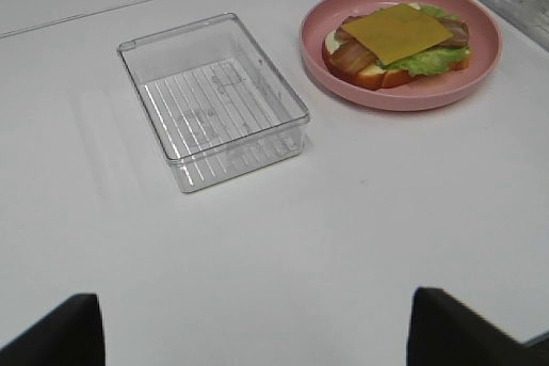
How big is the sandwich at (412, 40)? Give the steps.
Real span: about 15.4 cm
Edges: (325, 63), (467, 27)
Apparent span = sqrt((467 - 325)^2 + (63 - 27)^2) = 146 px
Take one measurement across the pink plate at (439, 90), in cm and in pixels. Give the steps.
Real span: about 20.4 cm
Edges: (301, 46), (501, 46)
Apparent span = 501 - 301 = 200 px
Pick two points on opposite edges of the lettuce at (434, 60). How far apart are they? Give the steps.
Real span: about 7.6 cm
Edges: (399, 70), (468, 52)
Apparent span = sqrt((468 - 399)^2 + (70 - 52)^2) = 71 px
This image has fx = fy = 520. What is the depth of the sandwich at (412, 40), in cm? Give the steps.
Distance = focal length * real span / apparent span = 520 * 15.4 / 146 = 54.8 cm
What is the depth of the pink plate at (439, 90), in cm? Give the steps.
Distance = focal length * real span / apparent span = 520 * 20.4 / 200 = 53.0 cm
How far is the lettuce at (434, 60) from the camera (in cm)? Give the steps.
Distance = focal length * real span / apparent span = 520 * 7.6 / 71 = 55.7 cm
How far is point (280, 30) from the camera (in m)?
0.632
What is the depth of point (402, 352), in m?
0.365
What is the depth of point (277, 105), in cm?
52.8
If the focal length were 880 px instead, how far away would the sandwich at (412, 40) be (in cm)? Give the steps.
Distance = focal length * real span / apparent span = 880 * 15.4 / 146 = 92.8 cm
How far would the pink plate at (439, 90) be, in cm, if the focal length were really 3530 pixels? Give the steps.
Distance = focal length * real span / apparent span = 3530 * 20.4 / 200 = 360.1 cm
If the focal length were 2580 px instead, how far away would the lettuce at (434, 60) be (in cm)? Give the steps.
Distance = focal length * real span / apparent span = 2580 * 7.6 / 71 = 276.2 cm
